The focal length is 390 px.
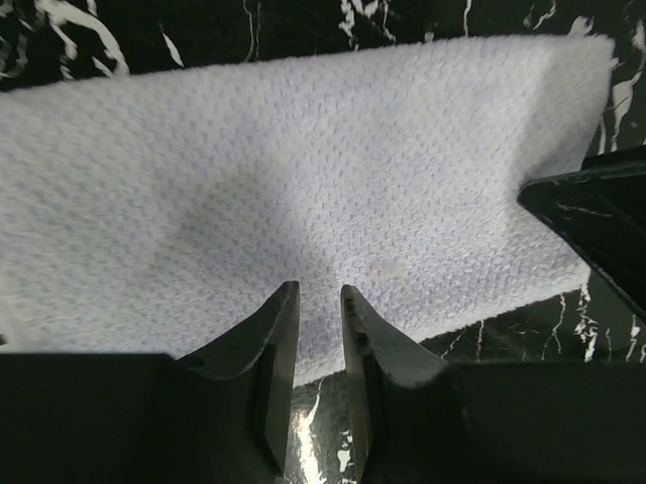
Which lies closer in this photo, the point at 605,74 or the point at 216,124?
the point at 216,124

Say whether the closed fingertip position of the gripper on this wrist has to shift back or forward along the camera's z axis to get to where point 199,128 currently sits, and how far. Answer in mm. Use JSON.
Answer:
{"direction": "back", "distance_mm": 19}

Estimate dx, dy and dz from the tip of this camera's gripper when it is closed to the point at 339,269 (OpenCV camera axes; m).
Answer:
(0.008, -0.009, 0.014)

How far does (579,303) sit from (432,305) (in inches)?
4.73

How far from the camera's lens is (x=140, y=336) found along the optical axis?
0.15m

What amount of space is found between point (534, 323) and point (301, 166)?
0.568 feet

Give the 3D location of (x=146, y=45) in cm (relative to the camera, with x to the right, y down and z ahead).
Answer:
(-6.1, -6.8, 13.3)

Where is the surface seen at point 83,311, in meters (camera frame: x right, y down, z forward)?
(-0.084, 0.023, 0.136)

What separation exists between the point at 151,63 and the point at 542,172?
17.2cm

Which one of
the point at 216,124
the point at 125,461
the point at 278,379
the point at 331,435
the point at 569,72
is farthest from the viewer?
the point at 331,435

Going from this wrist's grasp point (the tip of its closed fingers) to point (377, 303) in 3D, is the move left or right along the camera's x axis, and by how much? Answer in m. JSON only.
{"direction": "right", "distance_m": 0.025}

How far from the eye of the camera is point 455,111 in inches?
6.14

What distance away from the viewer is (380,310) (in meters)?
0.17

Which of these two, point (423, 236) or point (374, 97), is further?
point (423, 236)

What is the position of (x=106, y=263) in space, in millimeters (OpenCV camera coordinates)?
(-75, 6, 134)

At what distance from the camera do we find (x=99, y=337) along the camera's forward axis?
141 mm

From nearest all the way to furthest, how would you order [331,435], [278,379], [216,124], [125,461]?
[125,461], [278,379], [216,124], [331,435]

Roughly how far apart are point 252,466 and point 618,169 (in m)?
0.16

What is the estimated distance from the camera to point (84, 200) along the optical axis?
126 mm

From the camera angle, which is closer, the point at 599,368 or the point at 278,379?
the point at 599,368

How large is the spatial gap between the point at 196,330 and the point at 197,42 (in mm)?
106

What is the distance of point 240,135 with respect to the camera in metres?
0.13

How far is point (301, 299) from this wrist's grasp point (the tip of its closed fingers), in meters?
0.01

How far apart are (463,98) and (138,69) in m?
0.12

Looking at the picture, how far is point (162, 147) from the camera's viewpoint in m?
0.13

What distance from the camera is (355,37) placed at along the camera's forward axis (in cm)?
15.4

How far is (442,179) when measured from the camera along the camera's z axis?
166 mm
